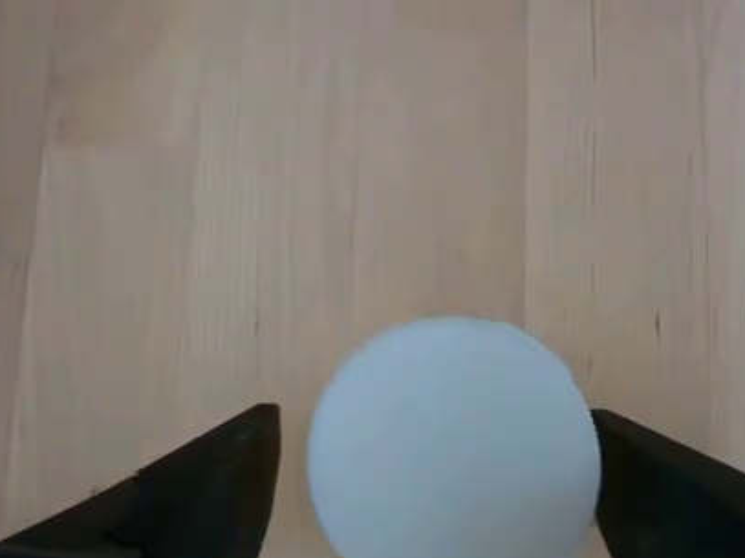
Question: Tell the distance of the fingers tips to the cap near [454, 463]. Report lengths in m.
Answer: Approximately 0.006 meters

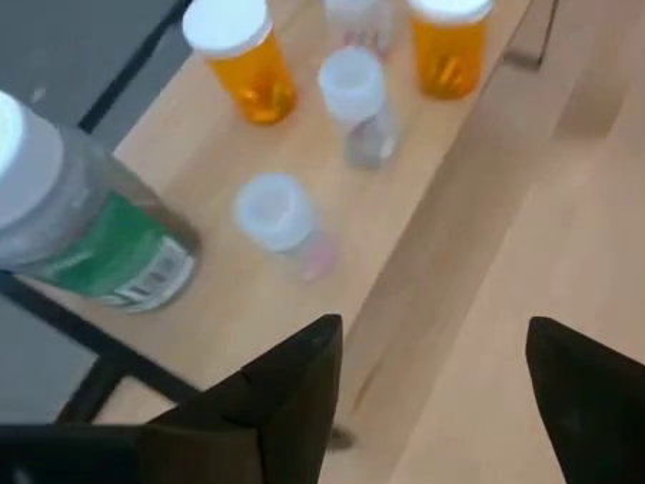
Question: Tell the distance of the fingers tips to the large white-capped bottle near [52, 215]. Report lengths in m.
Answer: Approximately 0.153 meters

